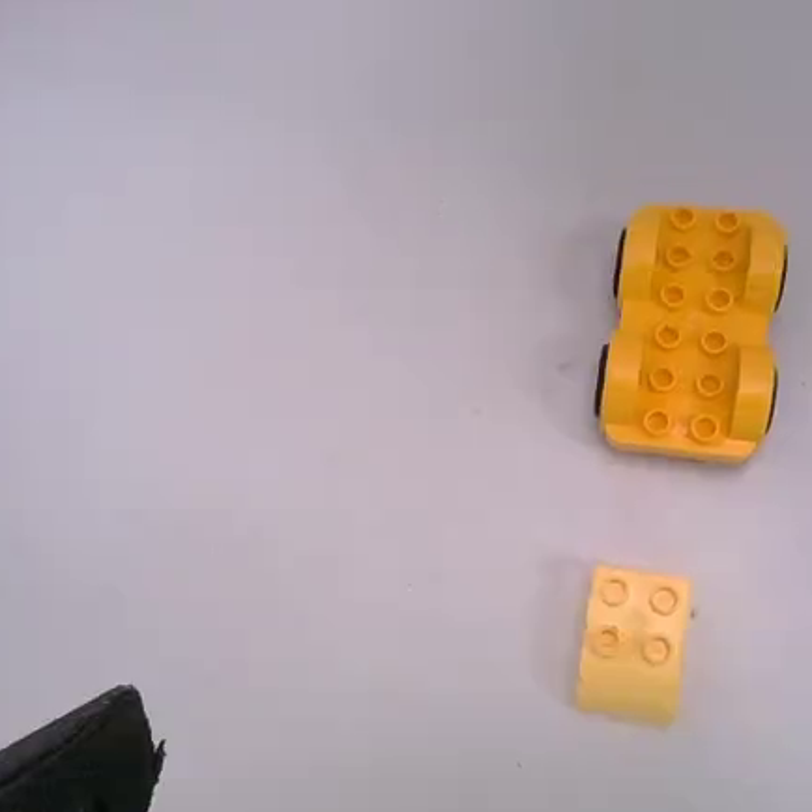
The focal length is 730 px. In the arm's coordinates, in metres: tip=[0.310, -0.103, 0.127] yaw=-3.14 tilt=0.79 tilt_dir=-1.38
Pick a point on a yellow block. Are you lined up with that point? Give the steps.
Yellow block: at (631, 655)
Spot straight below the gripper: (595, 706)
Gap right in the picture ≈ 0.012 m
Gap up in the picture ≈ 0.015 m
Picture right, in the arm's axes = (cos(yaw), sin(yaw)) = (cos(-3.14), sin(-3.14)) = (-1.000, -0.002)
Picture up, in the arm's axes = (-sin(yaw), cos(yaw)) = (0.002, -1.000)
Move = gap right × picture right + gap up × picture up = 0.012 × (-1.000, -0.002) + 0.015 × (0.002, -1.000) = (-0.012, -0.015) m
Goal = tip + move = (0.310, -0.103) + (-0.012, -0.015) = (0.298, -0.118) m
Length of the move = √((-0.012)² + (-0.015)²) = 0.019 m
Lined up (within 0.02 m)? 0.019 < 0.02, so yes
